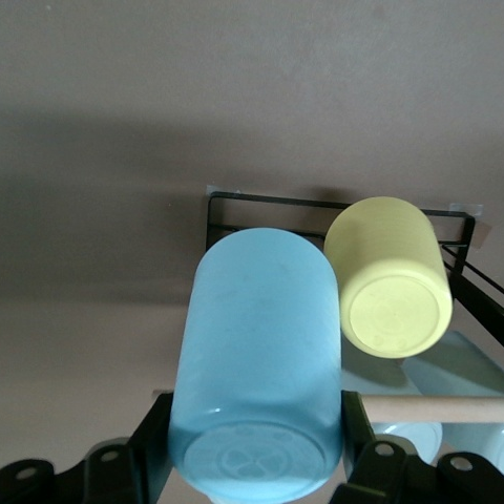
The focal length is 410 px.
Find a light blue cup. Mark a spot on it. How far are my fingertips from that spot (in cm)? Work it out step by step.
Where the fingertips would meet: at (260, 410), depth ≈ 16.4 cm
Light blue cup: at (255, 438), depth ≈ 12.4 cm
Ahead = object depth − fingertip depth = 12.4 − 16.4 = -4.0 cm
Right of the fingertips ≈ 0.1 cm
Down from the fingertips ≈ -0.7 cm
Total distance = √(ahead² + right² + down²) = √((-4.0)² + 0.1² + (-0.7)²) = 4.1 cm
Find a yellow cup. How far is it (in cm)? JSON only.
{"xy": [381, 247], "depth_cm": 22.1}
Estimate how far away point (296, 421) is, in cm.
12.2
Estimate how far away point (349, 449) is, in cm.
13.0
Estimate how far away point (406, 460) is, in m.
0.11
